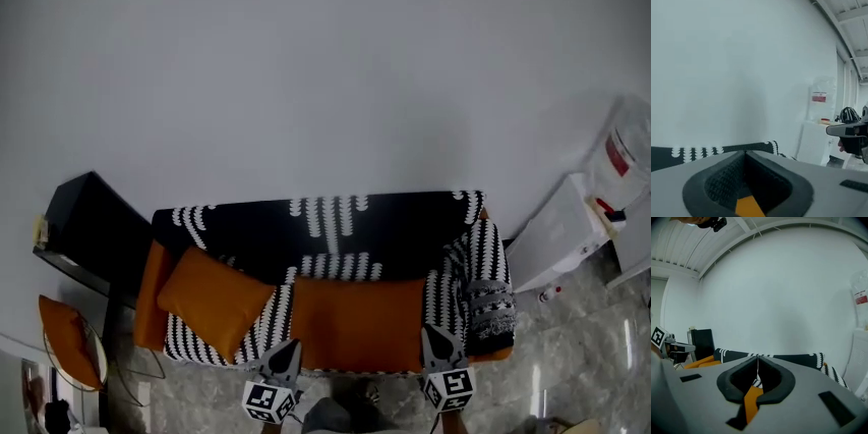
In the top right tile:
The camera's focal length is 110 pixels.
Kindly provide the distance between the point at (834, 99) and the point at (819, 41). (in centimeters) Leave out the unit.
99.4
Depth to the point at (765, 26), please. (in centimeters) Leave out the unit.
78.9
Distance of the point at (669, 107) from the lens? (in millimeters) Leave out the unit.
477
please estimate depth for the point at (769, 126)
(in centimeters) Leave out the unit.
94.1
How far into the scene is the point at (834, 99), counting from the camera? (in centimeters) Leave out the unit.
105.5
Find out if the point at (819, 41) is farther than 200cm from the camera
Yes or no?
No
